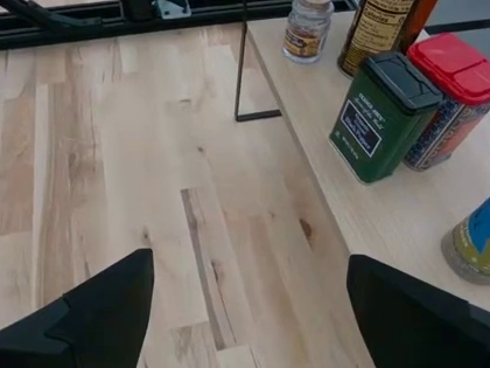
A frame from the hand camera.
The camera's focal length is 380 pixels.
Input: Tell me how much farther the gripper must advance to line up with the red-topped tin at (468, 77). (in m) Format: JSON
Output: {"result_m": 0.176}
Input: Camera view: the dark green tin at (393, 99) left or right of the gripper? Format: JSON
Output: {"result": "right"}
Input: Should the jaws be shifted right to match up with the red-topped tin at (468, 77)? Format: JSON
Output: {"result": true}
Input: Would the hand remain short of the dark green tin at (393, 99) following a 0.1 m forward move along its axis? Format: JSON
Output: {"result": true}
